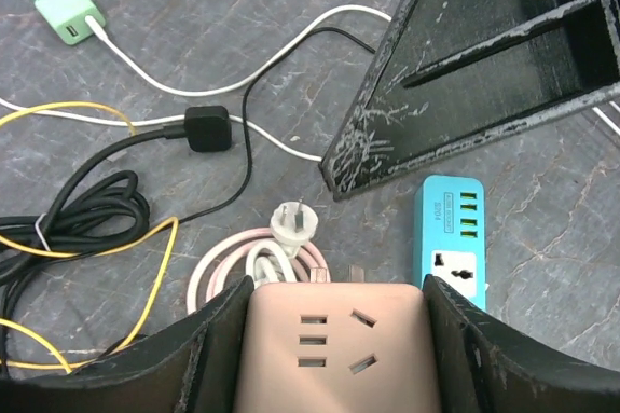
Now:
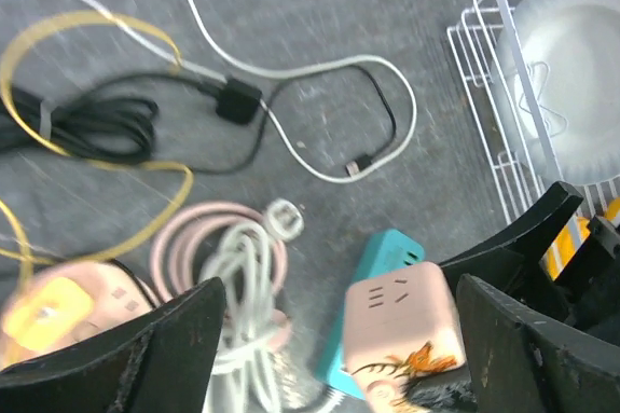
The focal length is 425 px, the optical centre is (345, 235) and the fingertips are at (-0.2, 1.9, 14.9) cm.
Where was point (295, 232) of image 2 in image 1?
[313, 229]
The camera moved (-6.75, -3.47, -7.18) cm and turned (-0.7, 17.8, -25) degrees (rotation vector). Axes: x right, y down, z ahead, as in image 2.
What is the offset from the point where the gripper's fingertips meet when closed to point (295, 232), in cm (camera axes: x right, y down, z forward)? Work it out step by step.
Match in image 1: (313, 229)
Lens distortion: small
With the camera's turn undone = (313, 229) rotated by (0.7, -17.8, 25) degrees = (184, 179)
Parallax in x = 184 - 295 = -111 px
Pixels from centre = 184 - 345 = -161 px
Depth = (focal length * move right - pixels from centre * move ahead) / parallax = (425 * (-6.75) - (-161) * (-7.18)) / (-111) = (-2868.75 - 1155.98) / (-111) = -4024.73 / (-111) = 36.3 cm
Right of the camera = (x - centre x) * depth / focal length = (295 - 345) * 36.3 / 425 = -4.3 cm
Down from the camera = (y - centre y) * depth / focal length = (232 - 235) * 36.3 / 425 = -0.3 cm
Offset = (right, down, depth) - fingertips = (-4.3, -0.3, 36.3) - (-0.2, 1.9, 14.9) = (-4.1, -2.2, 21.4) cm
Between the fingers? no
